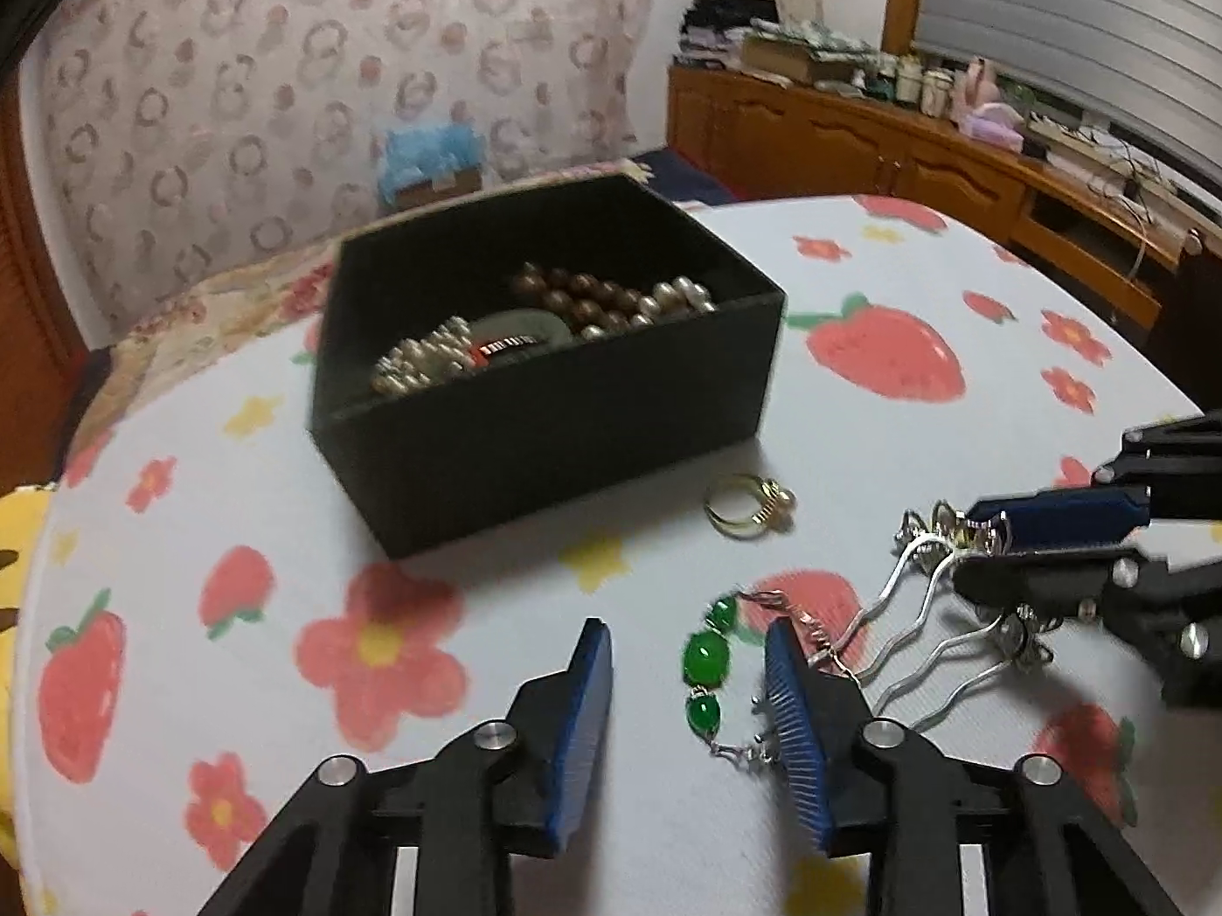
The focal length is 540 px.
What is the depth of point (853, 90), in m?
1.247
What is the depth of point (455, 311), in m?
0.210
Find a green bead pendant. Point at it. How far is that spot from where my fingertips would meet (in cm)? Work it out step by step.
Where the fingertips would meet: pixel (688, 639), depth ≈ 13.1 cm
Green bead pendant: pixel (707, 648), depth ≈ 13.3 cm
Ahead = object depth - fingertip depth = 13.3 - 13.1 = 0.2 cm
Right of the fingertips ≈ 0.5 cm
Down from the fingertips ≈ 0.3 cm
Straight-line distance = sqrt(ahead^2 + right^2 + down^2) = sqrt(0.2^2 + 0.5^2 + 0.3^2) = 0.6 cm
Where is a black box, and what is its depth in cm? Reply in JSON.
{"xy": [523, 435], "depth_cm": 13.3}
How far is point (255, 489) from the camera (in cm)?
15.7
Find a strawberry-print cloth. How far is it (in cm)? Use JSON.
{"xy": [338, 648], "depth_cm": 12.4}
